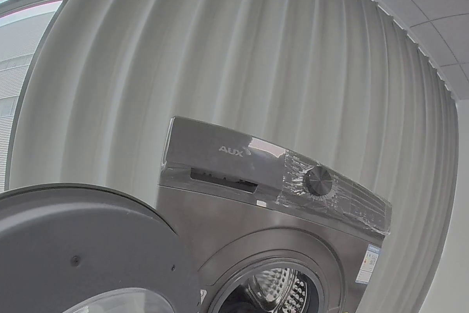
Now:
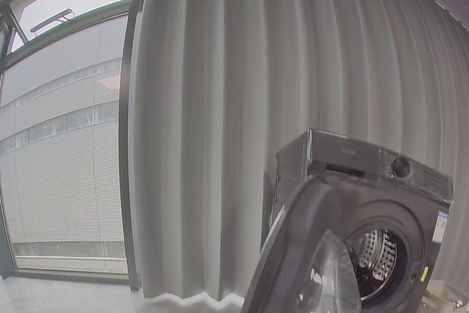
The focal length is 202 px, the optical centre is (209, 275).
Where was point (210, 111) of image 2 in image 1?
[107, 105]
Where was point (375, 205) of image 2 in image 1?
[272, 233]
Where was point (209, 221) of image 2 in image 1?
hidden
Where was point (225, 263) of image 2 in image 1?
hidden
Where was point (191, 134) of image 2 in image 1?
[80, 131]
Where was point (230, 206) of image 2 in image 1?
hidden
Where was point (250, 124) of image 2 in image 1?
[150, 124]
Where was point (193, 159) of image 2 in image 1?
[80, 161]
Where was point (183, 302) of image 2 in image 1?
out of view
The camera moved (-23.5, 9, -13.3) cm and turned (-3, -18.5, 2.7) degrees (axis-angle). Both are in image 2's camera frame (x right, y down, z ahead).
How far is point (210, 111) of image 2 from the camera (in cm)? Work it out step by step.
In image 1: (107, 105)
Lens distortion: too large to triangulate
Depth by eye ≈ 79.6 cm
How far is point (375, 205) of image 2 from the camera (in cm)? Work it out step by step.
In image 1: (272, 233)
Lens distortion: too large to triangulate
Depth by eye ≈ 45.1 cm
